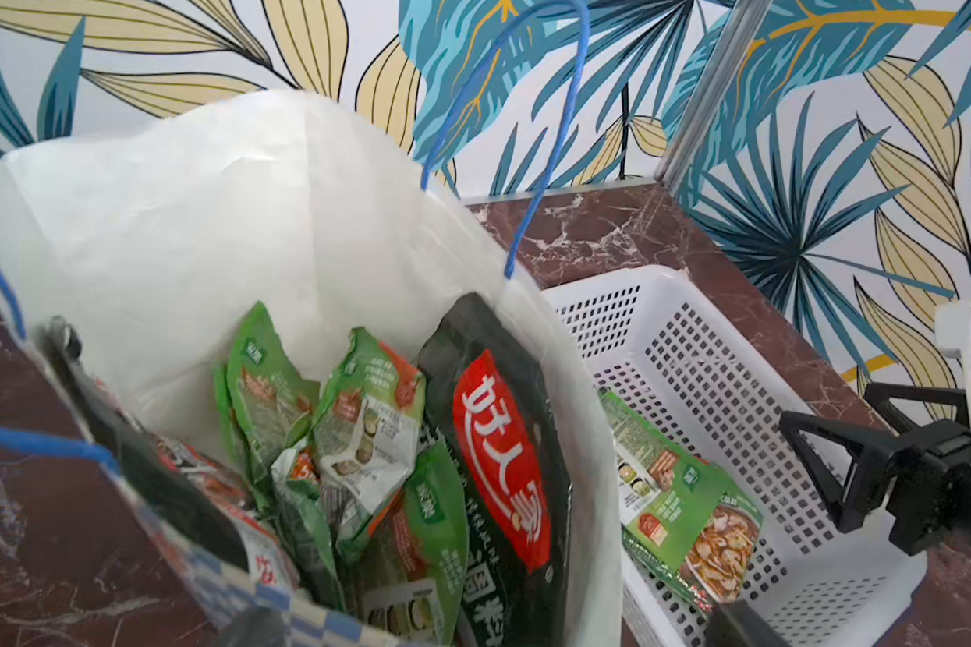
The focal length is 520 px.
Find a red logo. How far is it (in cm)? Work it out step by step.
Pixel: (497, 445)
Endpoints: (465, 371), (546, 563)
Size in the image = sqrt((546 - 465)**2 + (563 - 371)**2) = 208 px
True size ~ 9.8 cm
Distance from the camera = focal length * true size / size in the image = 520 * 9.8 / 208 = 24.5 cm
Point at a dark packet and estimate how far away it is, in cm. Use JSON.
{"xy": [487, 387], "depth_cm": 27.1}
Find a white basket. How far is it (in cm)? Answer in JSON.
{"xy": [830, 585], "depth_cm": 45.4}
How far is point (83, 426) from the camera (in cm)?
18.4
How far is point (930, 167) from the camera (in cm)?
63.4
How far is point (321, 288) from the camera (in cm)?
43.9
